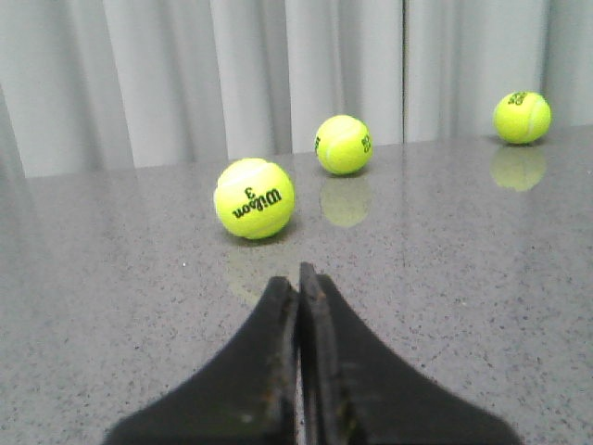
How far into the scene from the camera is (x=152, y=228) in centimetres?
43.1

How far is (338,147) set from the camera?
0.504 m

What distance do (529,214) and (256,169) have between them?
232 millimetres

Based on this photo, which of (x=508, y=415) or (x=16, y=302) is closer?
(x=508, y=415)

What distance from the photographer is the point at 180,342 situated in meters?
0.262

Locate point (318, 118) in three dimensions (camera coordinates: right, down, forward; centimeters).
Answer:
(3.0, -11.8, 64.2)

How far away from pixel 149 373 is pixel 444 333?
0.159 metres

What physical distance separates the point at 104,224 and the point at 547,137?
1.827ft

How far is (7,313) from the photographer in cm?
31.1

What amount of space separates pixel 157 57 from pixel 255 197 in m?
0.343

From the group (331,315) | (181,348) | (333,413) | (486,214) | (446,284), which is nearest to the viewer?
(333,413)

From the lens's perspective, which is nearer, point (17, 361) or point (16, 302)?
point (17, 361)

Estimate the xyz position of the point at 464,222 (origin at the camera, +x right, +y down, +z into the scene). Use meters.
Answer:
(0.140, 0.018, 0.382)

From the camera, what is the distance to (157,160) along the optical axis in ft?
2.131

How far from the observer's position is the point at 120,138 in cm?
64.3

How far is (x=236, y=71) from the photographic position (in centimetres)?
61.0

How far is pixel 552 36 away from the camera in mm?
650

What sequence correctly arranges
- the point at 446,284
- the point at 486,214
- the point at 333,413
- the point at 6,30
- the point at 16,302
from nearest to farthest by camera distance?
the point at 333,413
the point at 446,284
the point at 16,302
the point at 486,214
the point at 6,30

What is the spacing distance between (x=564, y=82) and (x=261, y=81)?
0.442m

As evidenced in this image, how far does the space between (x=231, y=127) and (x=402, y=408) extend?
0.600 meters

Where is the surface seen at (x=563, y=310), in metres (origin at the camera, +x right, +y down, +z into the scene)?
(0.151, 0.061, 0.260)

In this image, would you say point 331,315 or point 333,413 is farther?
point 331,315

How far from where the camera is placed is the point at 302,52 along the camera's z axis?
0.605m
